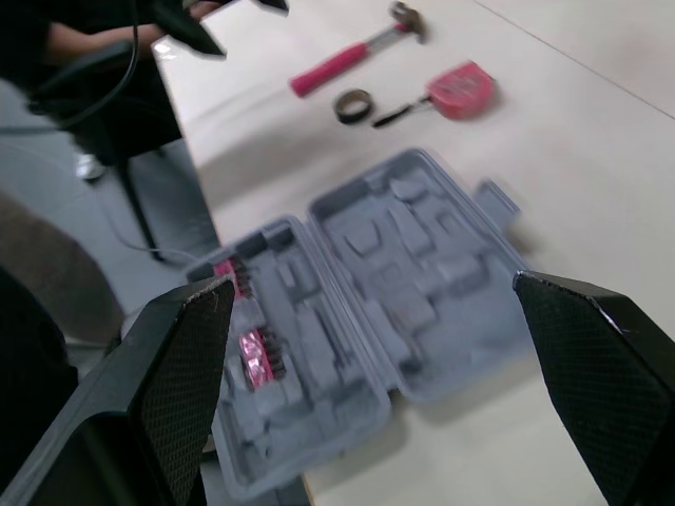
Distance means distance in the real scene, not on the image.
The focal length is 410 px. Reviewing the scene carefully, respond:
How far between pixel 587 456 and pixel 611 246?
26.7 centimetres

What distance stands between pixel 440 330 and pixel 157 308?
9.76 inches

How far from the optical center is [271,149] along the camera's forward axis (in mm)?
460

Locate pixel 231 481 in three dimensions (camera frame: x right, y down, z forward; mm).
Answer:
(-70, 150, 267)

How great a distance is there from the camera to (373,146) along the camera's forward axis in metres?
0.417

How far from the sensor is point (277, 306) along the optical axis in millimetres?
340

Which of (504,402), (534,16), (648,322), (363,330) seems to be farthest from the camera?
(534,16)

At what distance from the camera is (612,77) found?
0.380 metres

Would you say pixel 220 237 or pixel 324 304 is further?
pixel 220 237

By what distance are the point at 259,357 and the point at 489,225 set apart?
0.200m

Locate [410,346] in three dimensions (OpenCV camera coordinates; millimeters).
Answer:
(51, 66, 291)

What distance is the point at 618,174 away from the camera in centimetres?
32.4

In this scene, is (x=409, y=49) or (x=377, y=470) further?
(x=409, y=49)

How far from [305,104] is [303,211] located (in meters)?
0.160

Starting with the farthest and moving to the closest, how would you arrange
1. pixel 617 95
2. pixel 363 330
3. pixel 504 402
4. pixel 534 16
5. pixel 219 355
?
pixel 534 16 → pixel 617 95 → pixel 363 330 → pixel 504 402 → pixel 219 355

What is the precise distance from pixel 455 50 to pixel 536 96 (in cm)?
12.0

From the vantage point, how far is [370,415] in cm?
25.9

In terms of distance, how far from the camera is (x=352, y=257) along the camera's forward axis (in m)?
0.346

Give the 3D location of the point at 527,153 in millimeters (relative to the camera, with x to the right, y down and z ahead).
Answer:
(166, -86, 359)

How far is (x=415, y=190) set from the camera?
360 mm

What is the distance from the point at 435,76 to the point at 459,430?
36.1cm

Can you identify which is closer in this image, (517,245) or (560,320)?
(560,320)

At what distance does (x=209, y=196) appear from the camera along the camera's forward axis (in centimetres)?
44.7
